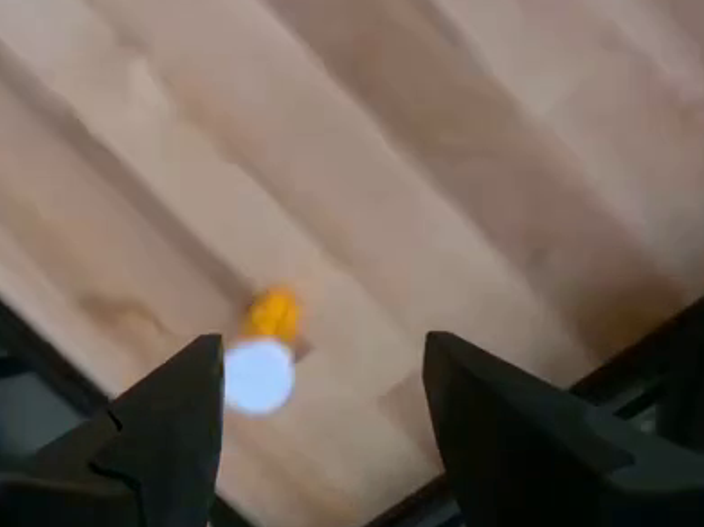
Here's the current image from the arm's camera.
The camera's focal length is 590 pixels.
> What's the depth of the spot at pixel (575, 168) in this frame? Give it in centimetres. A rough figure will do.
It's roughly 24 cm from the lens.
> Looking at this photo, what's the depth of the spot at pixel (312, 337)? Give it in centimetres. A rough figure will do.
Maybe 27 cm.
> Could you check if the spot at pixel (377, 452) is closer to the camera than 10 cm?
No.
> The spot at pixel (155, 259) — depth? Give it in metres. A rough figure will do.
About 0.26 m.
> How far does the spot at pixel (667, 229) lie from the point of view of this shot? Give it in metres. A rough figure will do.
Looks like 0.25 m.
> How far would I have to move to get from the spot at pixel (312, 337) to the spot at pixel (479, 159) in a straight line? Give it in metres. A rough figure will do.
Best guess: 0.11 m.
